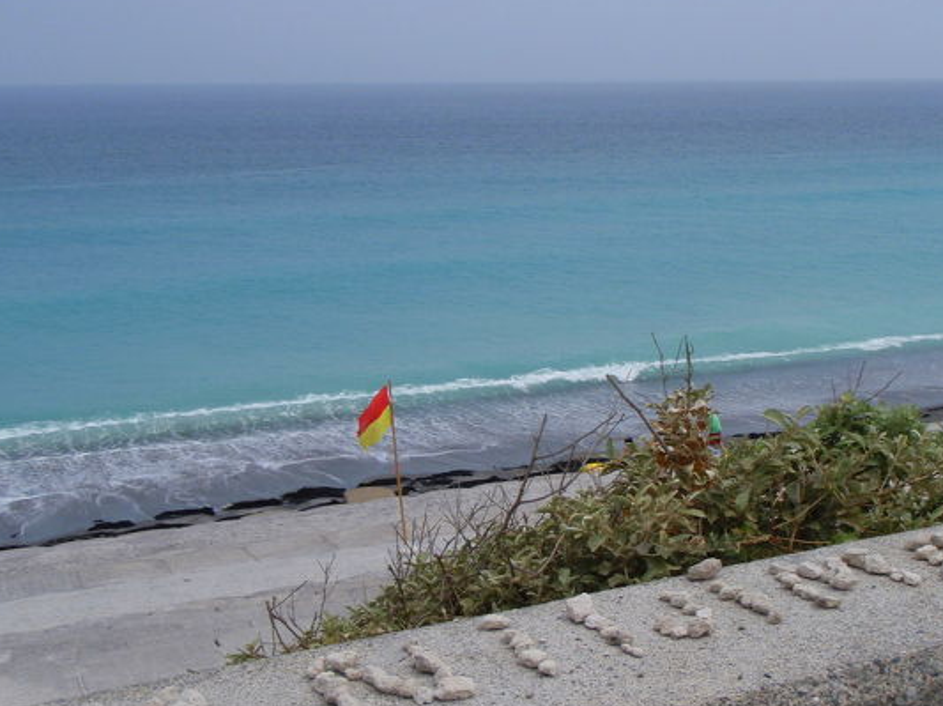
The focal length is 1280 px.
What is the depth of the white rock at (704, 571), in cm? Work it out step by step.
Edge pixels: (685, 576), (722, 565)
Physical size ≈ 13.5 cm
Apparent size = √((722 − 685)² + (576 − 565)²) = 39 px
Depth = focal length × physical size ÷ apparent size = 1280 × 13.5 ÷ 39 = 443.1 cm
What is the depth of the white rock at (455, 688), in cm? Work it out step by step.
Edge pixels: (434, 688), (476, 687)
Physical size ≈ 12.1 cm
Apparent size = √((476 − 434)² + (688 − 687)²) = 42 px
Depth = focal length × physical size ÷ apparent size = 1280 × 12.1 ÷ 42 = 368.8 cm
